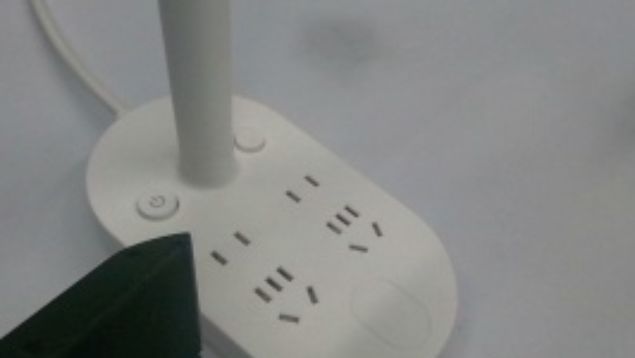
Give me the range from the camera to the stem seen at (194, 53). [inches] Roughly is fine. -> 7 inches
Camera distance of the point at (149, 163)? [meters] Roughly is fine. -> 0.24 meters
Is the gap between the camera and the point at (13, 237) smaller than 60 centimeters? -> Yes
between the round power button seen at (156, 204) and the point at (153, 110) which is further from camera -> The point at (153, 110)
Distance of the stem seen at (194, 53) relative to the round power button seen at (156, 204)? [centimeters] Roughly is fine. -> 7 centimeters
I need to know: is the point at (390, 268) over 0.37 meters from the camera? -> No
